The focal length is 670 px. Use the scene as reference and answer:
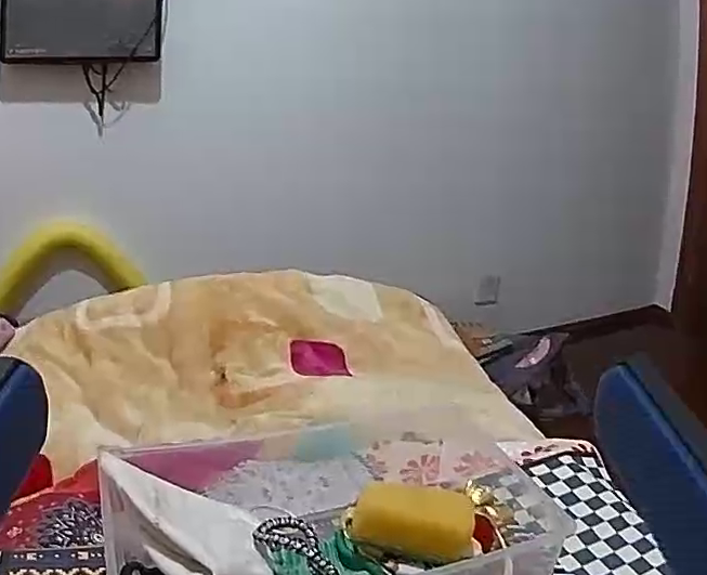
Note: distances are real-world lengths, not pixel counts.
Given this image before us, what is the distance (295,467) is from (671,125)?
232.6cm

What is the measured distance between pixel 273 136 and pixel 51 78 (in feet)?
1.979

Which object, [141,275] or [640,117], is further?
[640,117]

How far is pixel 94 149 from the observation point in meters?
1.555

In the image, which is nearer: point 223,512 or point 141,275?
point 223,512

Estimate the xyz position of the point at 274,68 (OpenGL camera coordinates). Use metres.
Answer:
(-0.206, 0.568, -1.661)

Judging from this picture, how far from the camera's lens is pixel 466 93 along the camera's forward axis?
1.899m

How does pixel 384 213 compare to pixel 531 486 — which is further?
pixel 384 213

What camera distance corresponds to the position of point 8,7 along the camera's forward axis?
129.2 centimetres

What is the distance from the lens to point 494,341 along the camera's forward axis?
1.807 metres

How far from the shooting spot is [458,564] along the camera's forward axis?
1.100ft

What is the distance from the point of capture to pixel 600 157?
7.151 ft

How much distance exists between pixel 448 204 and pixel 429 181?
0.103 metres

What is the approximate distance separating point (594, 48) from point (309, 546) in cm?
210.7

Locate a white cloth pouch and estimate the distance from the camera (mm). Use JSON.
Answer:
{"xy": [183, 532], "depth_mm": 331}

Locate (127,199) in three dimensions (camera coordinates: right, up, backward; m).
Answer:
(-0.580, 0.214, -1.628)

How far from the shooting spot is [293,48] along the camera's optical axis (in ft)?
5.455

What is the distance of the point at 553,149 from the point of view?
6.853 feet

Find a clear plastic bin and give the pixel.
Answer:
(524, 570)

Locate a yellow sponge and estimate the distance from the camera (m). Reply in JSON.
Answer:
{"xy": [416, 521], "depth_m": 0.341}

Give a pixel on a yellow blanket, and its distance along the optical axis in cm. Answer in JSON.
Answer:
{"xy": [237, 342], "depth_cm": 94.9}
